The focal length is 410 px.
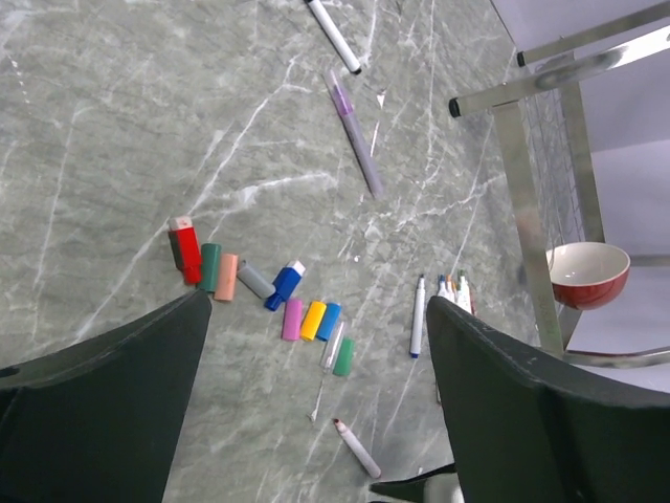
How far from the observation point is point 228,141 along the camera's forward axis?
0.279m

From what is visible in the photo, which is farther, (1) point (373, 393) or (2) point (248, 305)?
(1) point (373, 393)

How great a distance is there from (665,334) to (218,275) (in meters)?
0.795

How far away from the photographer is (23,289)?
197mm

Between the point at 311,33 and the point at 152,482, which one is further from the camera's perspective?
the point at 311,33

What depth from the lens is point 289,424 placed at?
0.310 metres

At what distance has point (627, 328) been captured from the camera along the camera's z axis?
0.743 metres

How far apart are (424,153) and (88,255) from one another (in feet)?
1.139

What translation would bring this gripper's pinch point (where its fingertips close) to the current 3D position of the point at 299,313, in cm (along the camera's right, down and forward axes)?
(-1.9, 2.7, 15.8)

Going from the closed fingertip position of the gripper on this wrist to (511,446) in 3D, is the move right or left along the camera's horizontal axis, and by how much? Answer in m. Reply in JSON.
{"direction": "right", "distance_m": 0.042}

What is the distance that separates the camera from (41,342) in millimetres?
201

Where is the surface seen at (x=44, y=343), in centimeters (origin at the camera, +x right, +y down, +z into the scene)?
(-14.4, 4.4, 20.2)

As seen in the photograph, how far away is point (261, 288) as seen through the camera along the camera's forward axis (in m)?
0.287

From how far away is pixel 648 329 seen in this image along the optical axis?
0.721 meters

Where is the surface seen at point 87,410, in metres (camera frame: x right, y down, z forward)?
(-0.046, 0.029, 0.076)

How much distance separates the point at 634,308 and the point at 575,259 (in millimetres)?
247

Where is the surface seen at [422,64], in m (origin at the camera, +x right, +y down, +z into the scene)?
(0.099, -0.211, 0.454)

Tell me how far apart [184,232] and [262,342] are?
0.327 ft

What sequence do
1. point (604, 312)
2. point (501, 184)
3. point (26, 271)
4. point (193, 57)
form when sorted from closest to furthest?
point (26, 271), point (193, 57), point (501, 184), point (604, 312)

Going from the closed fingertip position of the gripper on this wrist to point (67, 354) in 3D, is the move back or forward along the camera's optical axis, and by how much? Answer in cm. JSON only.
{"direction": "back", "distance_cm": 6.2}

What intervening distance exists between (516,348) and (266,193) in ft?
0.765

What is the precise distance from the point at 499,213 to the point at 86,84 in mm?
528

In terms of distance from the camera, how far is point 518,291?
2.083ft

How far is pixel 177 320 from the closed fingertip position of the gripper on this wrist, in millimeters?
50

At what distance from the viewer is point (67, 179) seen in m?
0.211

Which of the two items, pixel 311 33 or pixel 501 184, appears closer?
pixel 311 33

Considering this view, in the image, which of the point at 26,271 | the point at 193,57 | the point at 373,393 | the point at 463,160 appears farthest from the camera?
the point at 463,160
